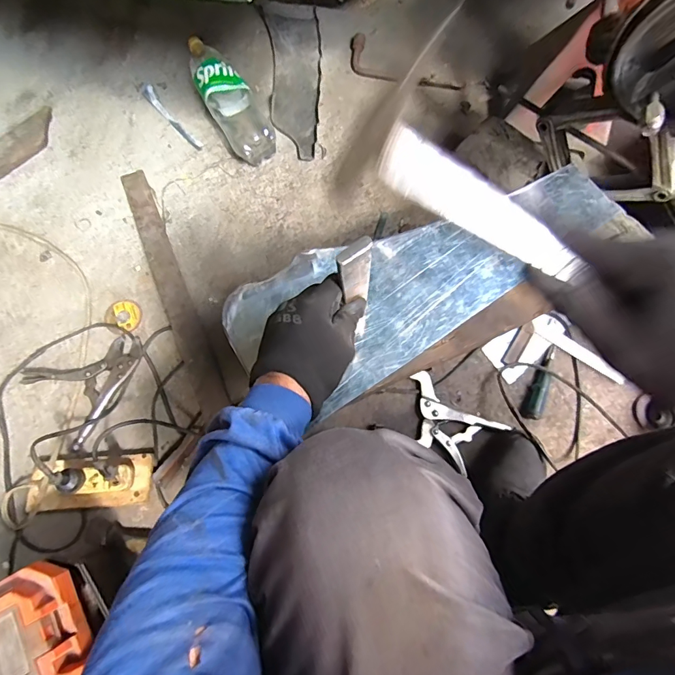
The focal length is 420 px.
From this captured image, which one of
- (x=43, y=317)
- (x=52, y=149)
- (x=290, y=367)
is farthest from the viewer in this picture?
(x=52, y=149)

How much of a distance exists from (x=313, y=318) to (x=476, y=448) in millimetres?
509

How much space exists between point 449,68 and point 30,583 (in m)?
1.250

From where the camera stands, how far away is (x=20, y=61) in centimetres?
100.1

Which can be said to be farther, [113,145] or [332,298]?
[113,145]

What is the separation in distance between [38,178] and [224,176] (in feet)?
1.312

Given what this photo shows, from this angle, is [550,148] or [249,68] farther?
[249,68]

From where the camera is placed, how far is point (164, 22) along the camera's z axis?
3.333 ft

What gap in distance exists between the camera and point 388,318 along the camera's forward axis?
521 millimetres

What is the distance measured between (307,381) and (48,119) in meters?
1.000

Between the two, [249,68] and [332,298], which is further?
[249,68]

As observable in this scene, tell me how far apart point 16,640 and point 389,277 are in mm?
609

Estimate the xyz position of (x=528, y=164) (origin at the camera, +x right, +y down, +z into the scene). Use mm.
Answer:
(373, -338, 816)

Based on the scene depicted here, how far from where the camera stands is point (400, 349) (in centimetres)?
50.7

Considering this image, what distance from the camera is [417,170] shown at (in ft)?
0.787

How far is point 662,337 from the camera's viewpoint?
21.8 centimetres

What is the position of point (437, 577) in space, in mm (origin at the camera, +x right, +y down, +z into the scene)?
(58, 140, 244)

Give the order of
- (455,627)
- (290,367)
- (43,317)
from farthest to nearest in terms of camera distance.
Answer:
(43,317), (290,367), (455,627)

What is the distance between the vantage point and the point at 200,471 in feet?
1.060

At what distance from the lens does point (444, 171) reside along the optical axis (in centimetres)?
23.4

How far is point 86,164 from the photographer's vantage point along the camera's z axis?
0.921 m

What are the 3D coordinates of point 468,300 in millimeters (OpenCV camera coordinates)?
(165, -46, 526)

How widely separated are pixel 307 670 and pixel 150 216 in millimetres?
862
